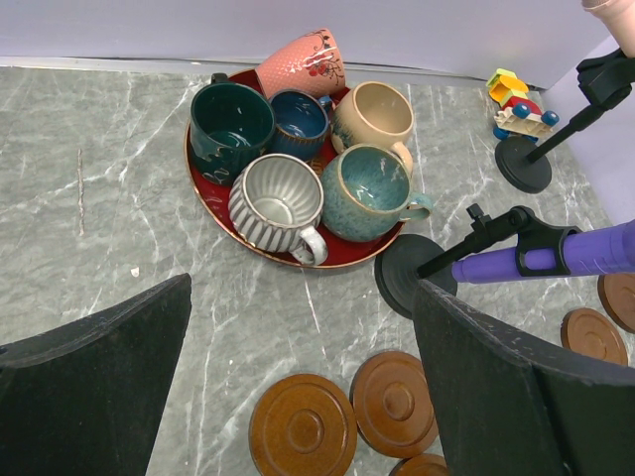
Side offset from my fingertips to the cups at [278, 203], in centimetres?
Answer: left by 4 cm
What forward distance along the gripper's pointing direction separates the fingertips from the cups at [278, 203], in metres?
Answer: 0.24 m
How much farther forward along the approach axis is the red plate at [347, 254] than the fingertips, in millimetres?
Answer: 207 mm
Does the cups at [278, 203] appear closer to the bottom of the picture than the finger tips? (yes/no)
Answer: no
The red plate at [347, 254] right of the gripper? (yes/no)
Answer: yes
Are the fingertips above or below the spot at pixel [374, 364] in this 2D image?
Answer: above
